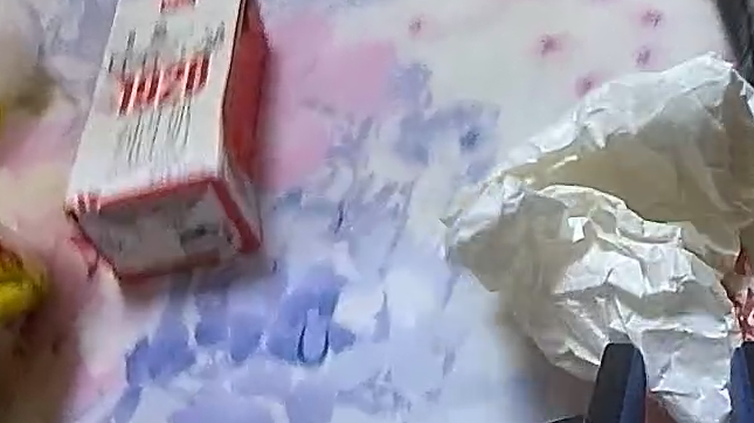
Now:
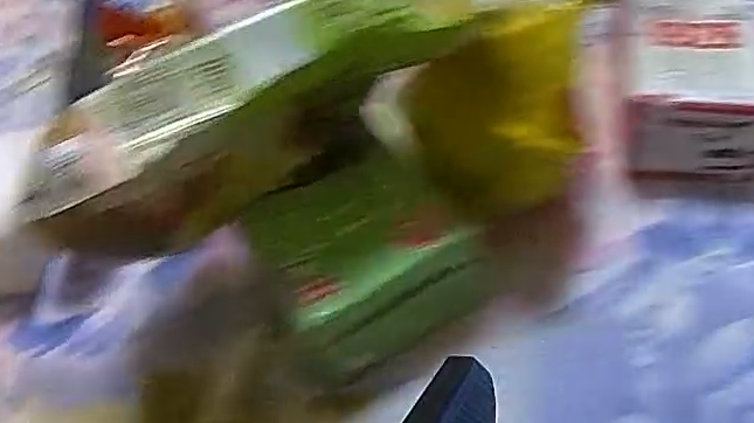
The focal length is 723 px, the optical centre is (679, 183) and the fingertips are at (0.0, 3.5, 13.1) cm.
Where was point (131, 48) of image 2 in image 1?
out of view
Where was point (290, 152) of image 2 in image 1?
out of view
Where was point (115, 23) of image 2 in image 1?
out of view
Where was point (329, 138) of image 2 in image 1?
out of view
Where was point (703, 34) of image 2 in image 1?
[174, 82]
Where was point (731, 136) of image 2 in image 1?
[193, 213]
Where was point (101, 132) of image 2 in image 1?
out of view
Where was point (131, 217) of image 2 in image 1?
out of view
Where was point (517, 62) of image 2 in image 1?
out of view
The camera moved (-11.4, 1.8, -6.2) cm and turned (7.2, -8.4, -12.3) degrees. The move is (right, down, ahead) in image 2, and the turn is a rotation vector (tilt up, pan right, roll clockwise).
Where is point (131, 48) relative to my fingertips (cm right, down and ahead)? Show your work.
Match in image 1: out of view, so can't triangulate
Depth ≈ 17.6 cm
Right of the camera ≈ -17.2 cm
Down from the camera ≈ -4.3 cm
Offset = (right, down, depth) − fingertips = (-17.2, -4.3, 17.6) − (0.0, 3.5, 13.1) = (-17.2, -7.8, 4.5) cm
Between the fingers? no
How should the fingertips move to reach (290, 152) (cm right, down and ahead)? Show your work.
Match in image 1: out of view, so can't triangulate
Depth ≈ 16.3 cm
Right of the camera ≈ -9.8 cm
Down from the camera ≈ -0.8 cm
Offset = (right, down, depth) − fingertips = (-9.8, -0.8, 16.3) − (0.0, 3.5, 13.1) = (-9.8, -4.3, 3.2) cm
Between the fingers? no
